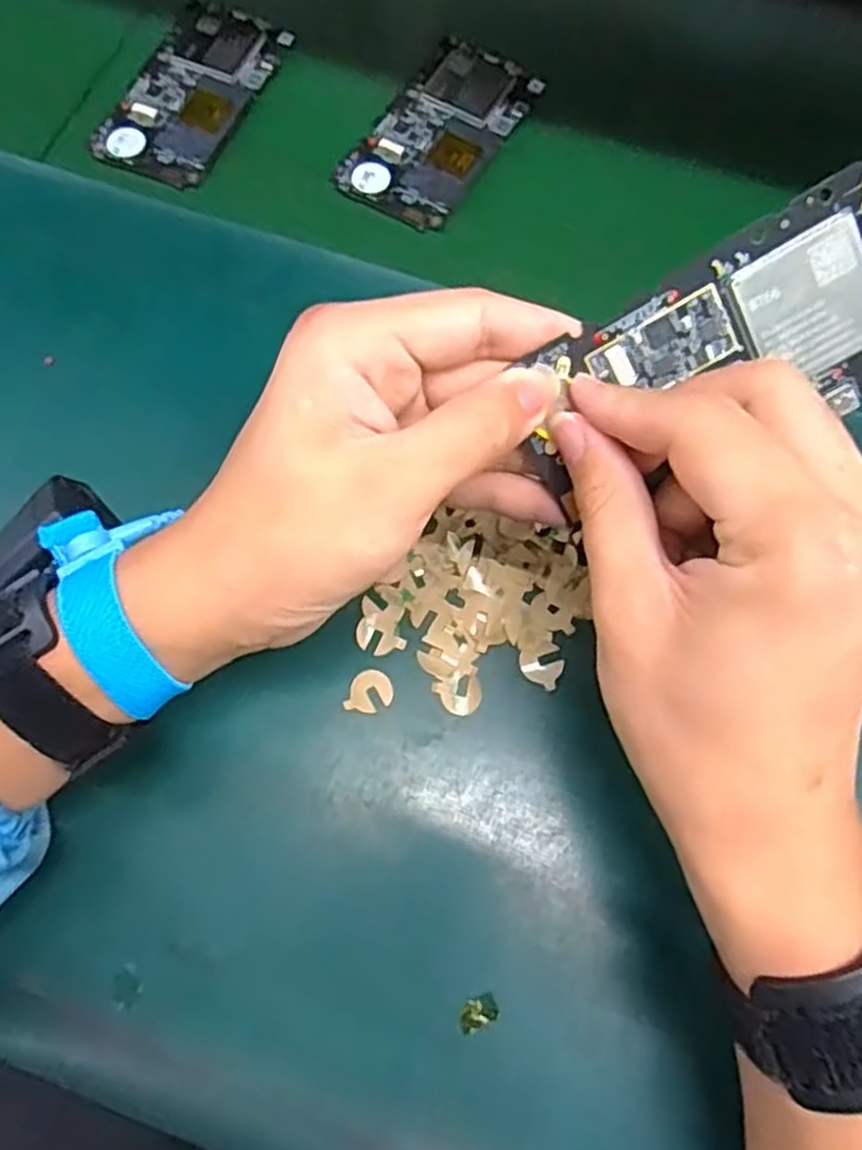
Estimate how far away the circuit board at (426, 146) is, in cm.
42.1
